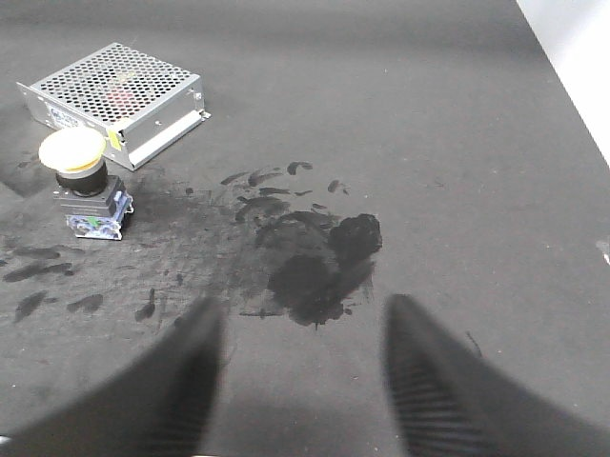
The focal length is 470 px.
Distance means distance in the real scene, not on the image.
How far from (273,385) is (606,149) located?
354mm

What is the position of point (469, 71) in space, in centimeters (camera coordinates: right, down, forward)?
(17.9, -15.3, 51.5)

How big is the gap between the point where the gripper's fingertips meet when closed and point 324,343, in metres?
0.179

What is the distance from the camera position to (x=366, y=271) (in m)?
0.329

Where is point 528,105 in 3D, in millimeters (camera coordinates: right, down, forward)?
(223, -107, 472)

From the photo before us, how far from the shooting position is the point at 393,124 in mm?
448

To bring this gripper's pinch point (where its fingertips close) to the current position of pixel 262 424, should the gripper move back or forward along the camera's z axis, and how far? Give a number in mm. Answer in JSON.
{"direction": "forward", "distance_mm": 138}

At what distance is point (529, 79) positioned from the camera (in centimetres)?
50.5

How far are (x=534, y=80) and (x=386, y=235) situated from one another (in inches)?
11.20

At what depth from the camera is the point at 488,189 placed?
0.388 metres

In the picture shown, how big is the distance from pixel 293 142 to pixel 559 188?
22.6 centimetres

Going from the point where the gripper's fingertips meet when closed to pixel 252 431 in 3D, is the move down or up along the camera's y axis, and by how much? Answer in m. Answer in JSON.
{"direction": "down", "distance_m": 0.088}

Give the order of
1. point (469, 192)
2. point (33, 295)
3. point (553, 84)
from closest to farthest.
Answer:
point (33, 295)
point (469, 192)
point (553, 84)

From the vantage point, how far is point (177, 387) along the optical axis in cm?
8.2

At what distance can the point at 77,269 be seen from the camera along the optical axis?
324mm

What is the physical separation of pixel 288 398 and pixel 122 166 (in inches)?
9.53

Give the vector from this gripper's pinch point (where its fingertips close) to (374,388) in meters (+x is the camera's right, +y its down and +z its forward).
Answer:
(0.040, 0.072, 0.152)

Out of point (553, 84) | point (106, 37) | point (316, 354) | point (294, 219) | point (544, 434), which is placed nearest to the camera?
point (544, 434)

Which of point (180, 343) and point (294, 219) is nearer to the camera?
point (180, 343)

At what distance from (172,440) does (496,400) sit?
5.2cm

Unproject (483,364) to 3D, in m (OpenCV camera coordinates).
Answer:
(0.032, 0.027, 0.084)

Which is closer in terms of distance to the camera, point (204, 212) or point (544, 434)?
point (544, 434)

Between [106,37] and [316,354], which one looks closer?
[316,354]

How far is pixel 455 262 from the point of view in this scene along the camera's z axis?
1.103ft

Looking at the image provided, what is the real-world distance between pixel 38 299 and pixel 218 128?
20.9cm

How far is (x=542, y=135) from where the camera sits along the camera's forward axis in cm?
43.9

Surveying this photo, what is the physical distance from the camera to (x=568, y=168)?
0.407 meters
